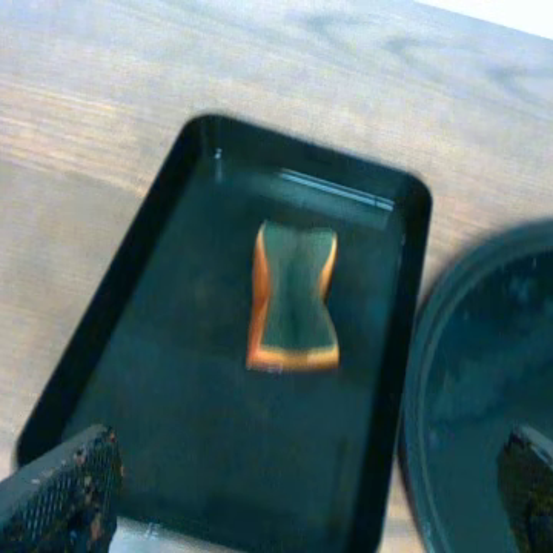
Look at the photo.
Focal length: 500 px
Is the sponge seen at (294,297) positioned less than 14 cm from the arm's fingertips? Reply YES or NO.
NO
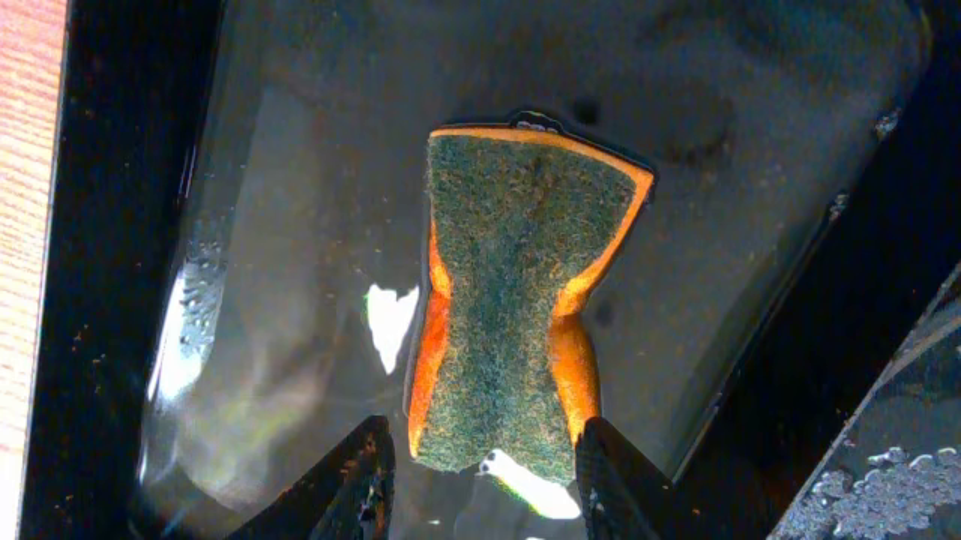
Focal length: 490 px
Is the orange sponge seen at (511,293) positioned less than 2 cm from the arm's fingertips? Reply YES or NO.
NO
